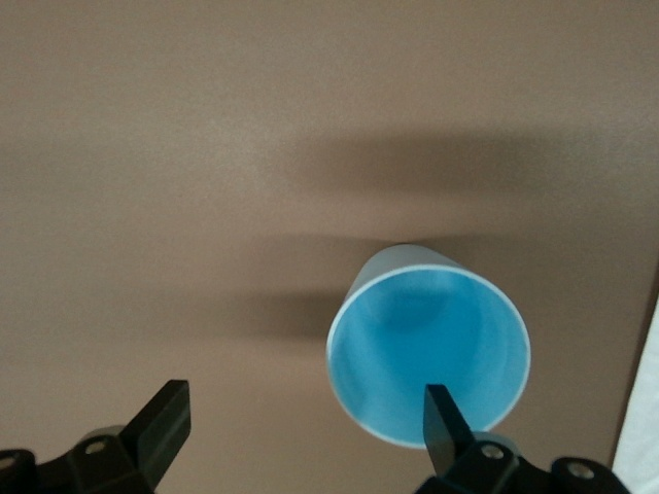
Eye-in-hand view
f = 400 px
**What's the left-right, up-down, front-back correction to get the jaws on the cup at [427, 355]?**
Right: 0.060 meters, then up: 0.003 meters, then forward: 0.046 meters

